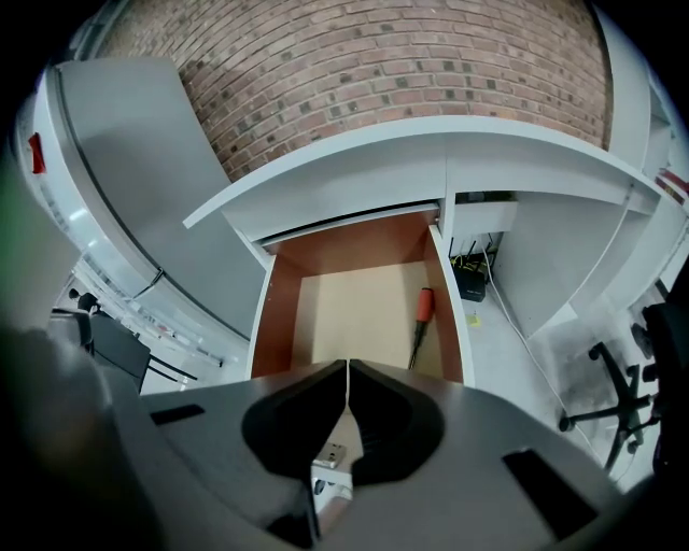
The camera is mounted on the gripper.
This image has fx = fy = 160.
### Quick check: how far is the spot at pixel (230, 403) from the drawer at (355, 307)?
10.8 in.

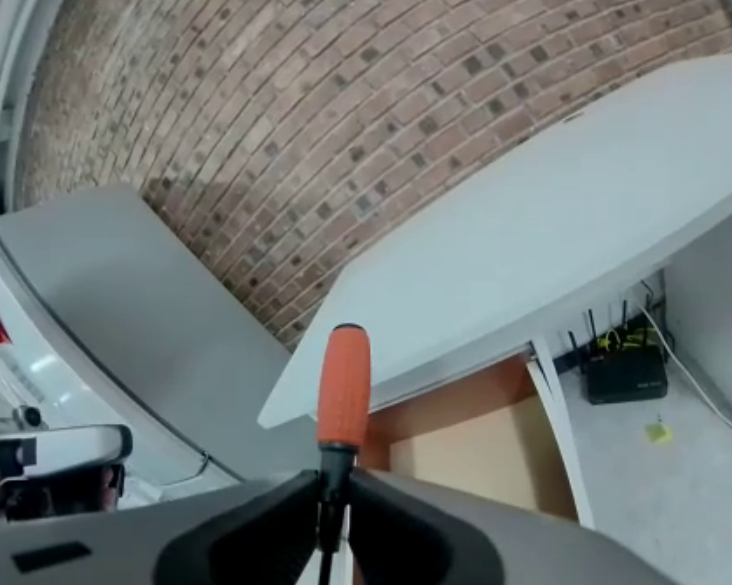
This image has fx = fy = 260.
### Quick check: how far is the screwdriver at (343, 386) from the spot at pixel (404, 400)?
10.2 in.

